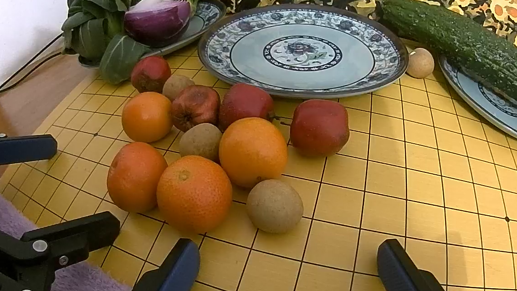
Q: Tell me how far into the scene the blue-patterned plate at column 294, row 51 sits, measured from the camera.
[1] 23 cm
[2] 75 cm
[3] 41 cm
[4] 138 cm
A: 1
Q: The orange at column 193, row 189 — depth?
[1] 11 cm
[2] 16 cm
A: 1
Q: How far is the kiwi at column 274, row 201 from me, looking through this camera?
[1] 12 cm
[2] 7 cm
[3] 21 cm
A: 1
